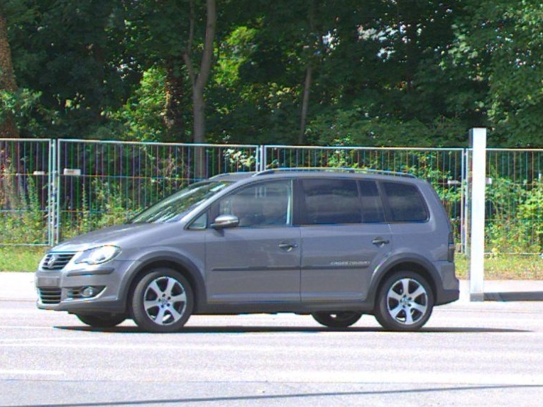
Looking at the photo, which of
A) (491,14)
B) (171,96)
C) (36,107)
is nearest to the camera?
(36,107)

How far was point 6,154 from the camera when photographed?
44.9 metres

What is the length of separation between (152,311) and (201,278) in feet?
2.06

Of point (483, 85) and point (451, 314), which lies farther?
point (483, 85)

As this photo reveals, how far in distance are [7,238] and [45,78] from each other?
5.07m

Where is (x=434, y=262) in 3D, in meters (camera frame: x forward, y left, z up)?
(24.86, -1.66, -0.60)

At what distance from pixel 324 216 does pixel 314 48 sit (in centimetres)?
2543

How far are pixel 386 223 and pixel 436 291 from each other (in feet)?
2.99

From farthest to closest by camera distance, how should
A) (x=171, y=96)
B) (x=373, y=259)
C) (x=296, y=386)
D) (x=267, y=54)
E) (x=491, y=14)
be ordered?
(x=267, y=54), (x=171, y=96), (x=491, y=14), (x=373, y=259), (x=296, y=386)

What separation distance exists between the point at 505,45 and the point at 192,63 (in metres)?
8.49

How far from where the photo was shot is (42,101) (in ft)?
141

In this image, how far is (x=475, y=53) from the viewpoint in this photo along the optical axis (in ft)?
147

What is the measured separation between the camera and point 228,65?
45.5 metres

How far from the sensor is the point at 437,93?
4663 cm

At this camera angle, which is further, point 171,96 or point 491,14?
point 171,96

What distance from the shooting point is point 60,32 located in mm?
46482

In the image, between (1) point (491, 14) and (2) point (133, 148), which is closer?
(2) point (133, 148)

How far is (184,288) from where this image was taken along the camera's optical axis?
78.4 ft

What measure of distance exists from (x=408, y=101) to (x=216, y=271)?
22452 millimetres

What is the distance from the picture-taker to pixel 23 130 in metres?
43.8

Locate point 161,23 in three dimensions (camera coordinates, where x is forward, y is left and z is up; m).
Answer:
(45.84, 2.06, 3.35)

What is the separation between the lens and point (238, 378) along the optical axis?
1722 cm

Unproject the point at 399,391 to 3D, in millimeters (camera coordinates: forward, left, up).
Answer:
(16442, -869, -1265)
